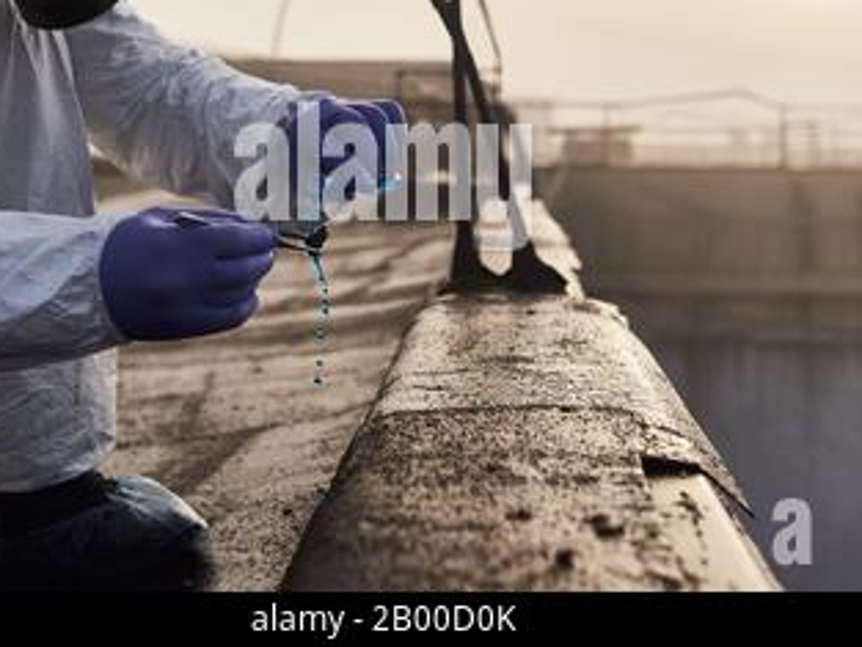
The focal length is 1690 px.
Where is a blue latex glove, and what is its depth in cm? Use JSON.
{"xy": [183, 273], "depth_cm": 110.6}
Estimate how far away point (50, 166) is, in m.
1.476
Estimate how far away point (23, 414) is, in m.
1.449
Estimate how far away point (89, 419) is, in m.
1.487
